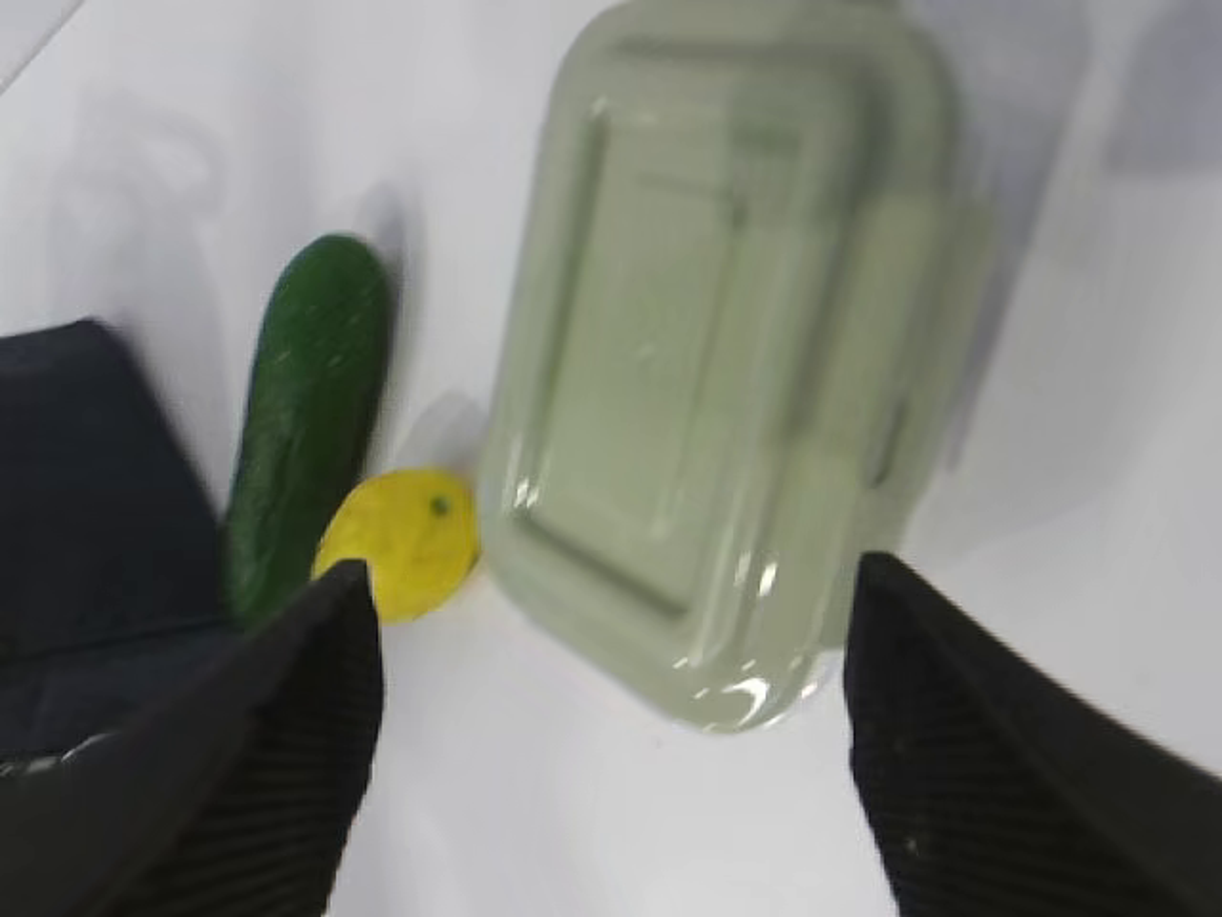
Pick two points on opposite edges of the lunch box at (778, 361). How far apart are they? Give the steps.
Real span: about 10.2 cm
Opposite edges: (510, 312), (957, 394)
Span in the image = sqrt((957 - 510)^2 + (394 - 312)^2) = 454 px
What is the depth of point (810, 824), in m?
0.242
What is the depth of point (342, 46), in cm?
38.2
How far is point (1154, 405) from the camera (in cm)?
18.3
